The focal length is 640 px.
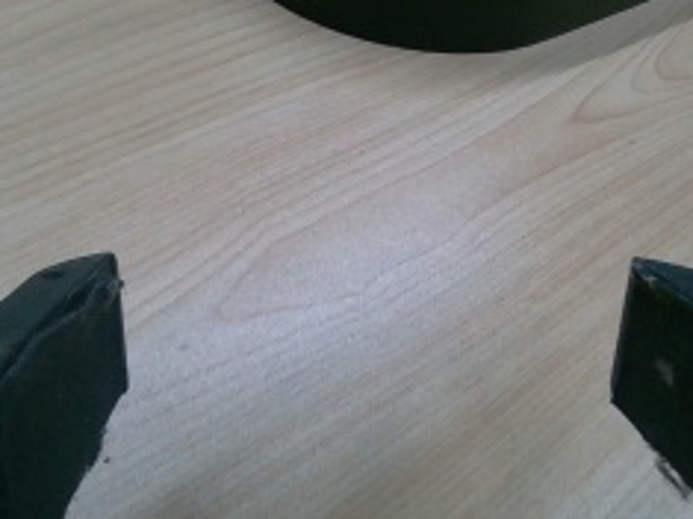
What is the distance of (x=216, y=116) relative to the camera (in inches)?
7.03

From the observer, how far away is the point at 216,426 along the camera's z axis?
12.6 centimetres

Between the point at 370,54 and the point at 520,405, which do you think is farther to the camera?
the point at 370,54

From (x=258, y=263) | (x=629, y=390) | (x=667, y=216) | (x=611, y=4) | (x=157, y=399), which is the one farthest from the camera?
(x=611, y=4)

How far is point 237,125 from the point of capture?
0.583 ft

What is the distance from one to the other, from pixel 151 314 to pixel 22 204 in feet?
0.148

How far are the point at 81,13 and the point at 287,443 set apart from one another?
15.2 cm

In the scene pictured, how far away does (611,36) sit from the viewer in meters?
0.233

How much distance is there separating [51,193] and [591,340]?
135mm

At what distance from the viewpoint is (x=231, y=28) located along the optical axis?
204 mm

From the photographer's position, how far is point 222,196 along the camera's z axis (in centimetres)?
16.2

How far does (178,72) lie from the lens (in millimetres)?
187

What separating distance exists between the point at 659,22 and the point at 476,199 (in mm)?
129

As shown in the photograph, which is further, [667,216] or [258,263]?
[667,216]

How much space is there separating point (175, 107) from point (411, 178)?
6.9 cm

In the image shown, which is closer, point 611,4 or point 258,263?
point 258,263

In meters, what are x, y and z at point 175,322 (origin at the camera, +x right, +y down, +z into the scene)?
(-0.038, 0.014, 0.138)

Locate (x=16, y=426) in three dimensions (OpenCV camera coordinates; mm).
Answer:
(-35, 18, 65)

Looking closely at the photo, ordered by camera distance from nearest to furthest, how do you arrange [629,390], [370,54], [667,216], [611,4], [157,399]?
[629,390], [157,399], [667,216], [370,54], [611,4]

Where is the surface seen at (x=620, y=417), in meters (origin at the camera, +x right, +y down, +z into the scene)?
(0.059, 0.034, 0.142)

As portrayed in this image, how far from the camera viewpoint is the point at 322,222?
0.162 m

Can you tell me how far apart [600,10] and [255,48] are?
125mm

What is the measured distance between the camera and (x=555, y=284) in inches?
6.37
